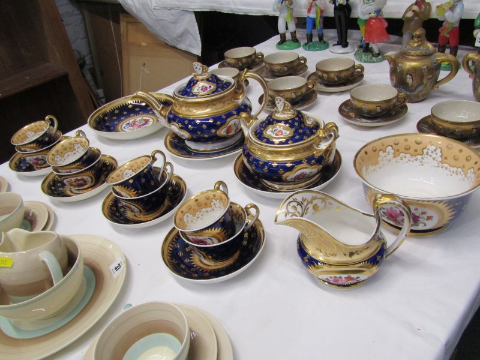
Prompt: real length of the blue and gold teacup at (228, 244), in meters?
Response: 0.108 m

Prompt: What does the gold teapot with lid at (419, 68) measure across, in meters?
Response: 0.134 m

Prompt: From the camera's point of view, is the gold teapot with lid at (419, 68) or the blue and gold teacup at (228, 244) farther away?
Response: the gold teapot with lid

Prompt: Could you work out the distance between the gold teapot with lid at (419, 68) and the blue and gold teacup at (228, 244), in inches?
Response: 22.5 in

